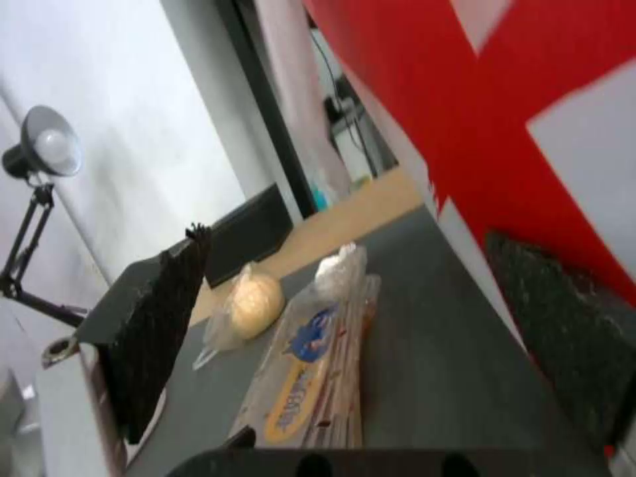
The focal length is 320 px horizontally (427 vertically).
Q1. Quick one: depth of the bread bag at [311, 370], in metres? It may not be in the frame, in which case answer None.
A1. Close to 0.23 meters.

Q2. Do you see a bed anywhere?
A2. no

